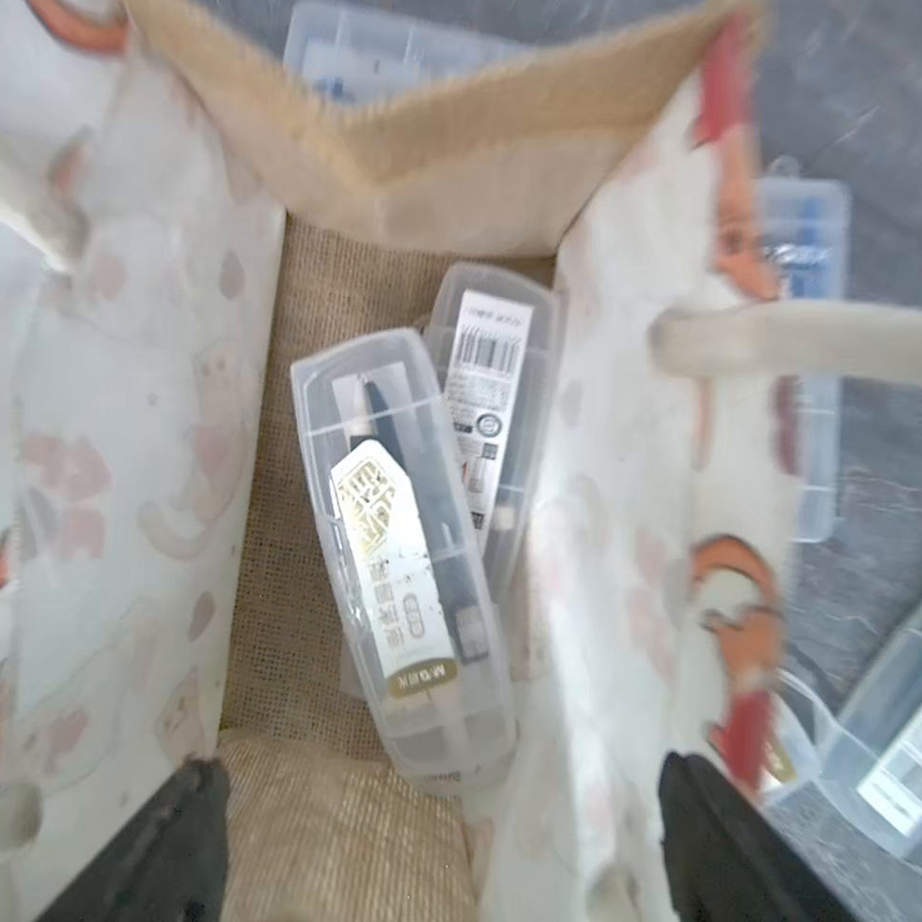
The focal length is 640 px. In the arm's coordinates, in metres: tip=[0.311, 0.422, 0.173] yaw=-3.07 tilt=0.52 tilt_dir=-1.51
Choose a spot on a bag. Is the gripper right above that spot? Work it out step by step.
Bag: pixel (95, 621)
Going straight down, the gripper lands at: (446, 627)
Gap right in the image ≈ -0.091 m
Gap up in the image ≈ 0.007 m
Image right, in the arm's axes = (cos(yaw), sin(yaw)) = (cos(-3.07), sin(-3.07)) = (-0.997, -0.072)
Image up, in the arm's axes = (-sin(yaw), cos(yaw)) = (0.072, -0.997)
Move = gap right × image right + gap up × image up = -0.091 × (-0.997, -0.072) + 0.007 × (0.072, -0.997) = (0.091, 0.000) m
Goal = tip + move = (0.311, 0.422) + (0.091, 0.000) = (0.402, 0.422) m
Length of the move = √(0.091² + 0.000²) = 0.091 m
Lined up (within 0.02 m)? 0.091 ≥ 0.02, so no
